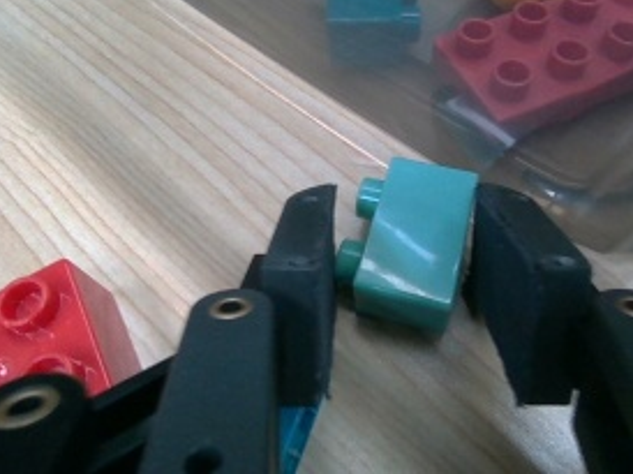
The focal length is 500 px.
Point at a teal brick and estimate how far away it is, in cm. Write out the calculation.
Location: (407, 246)
Edge pixels: (387, 318), (423, 165)
Span in pixels = sqrt((423 - 387)**2 + (318 - 165)**2) = 157 px
Actual span ~ 3.1 cm
Distance = focal length * actual span / span in pixels = 500 * 3.1 / 157 = 9.9 cm
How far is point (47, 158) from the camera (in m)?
0.134
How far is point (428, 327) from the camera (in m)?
0.100
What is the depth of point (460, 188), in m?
0.091
